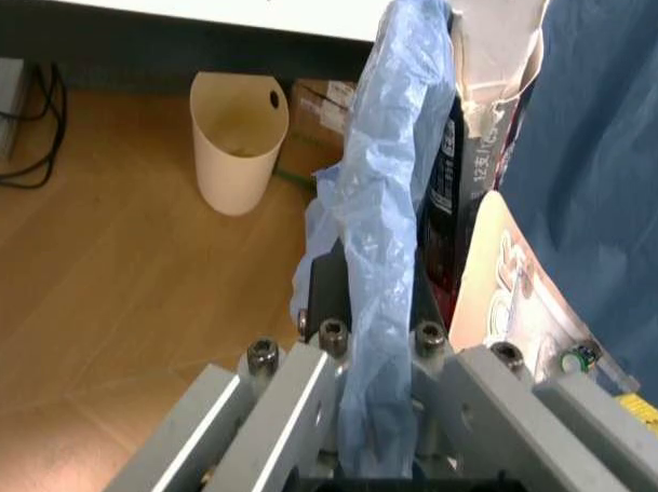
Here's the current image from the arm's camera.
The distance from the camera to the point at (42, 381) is 0.71 metres.
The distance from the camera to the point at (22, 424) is 0.68 metres.
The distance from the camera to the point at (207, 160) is 0.80 metres.
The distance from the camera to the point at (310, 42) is 0.21 metres.
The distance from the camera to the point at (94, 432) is 0.71 metres.
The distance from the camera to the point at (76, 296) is 0.78 metres.
